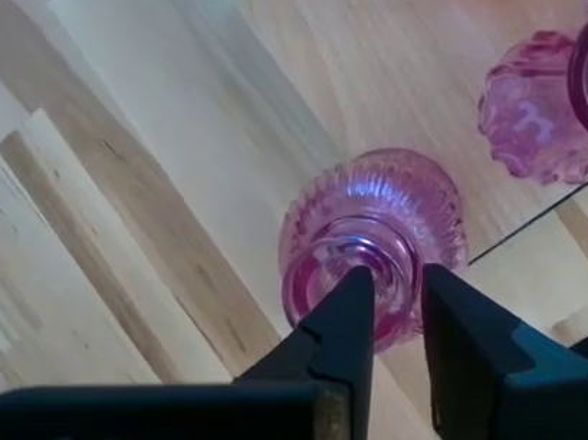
- My fingers need to get to the ribbed pink vase at (375, 214). Left or right, up or down, forward or back, by how much each? Use a full sentence.
- Along the gripper's own axes, the ribbed pink vase at (375, 214) is offset from the fingertips by 0.5 centimetres left, 1.1 centimetres up and 1.5 centimetres forward.
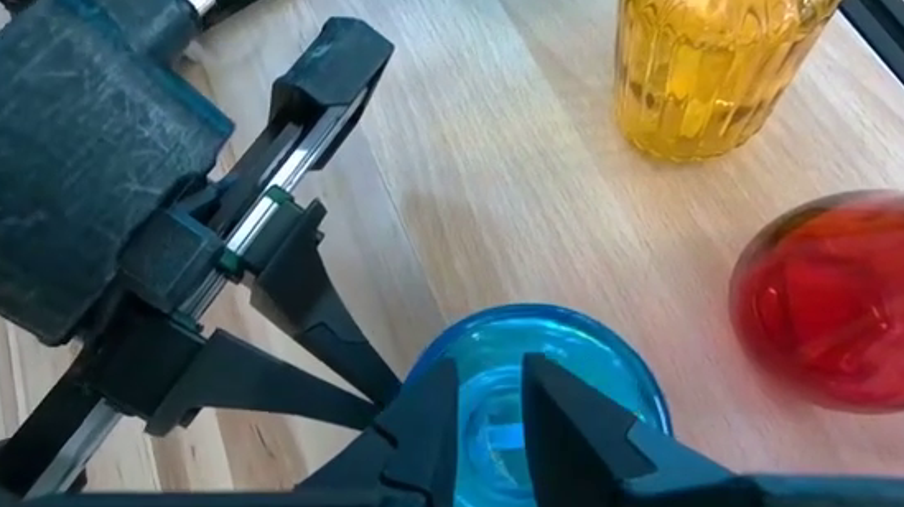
- My fingers need to get to the red vase. Left or right, up or down, forward or back, by how much each? Use a full sentence.
- Along the gripper's own axes, the red vase is offset from the fingertips by 9.7 centimetres right, 0.4 centimetres up and 3.6 centimetres forward.
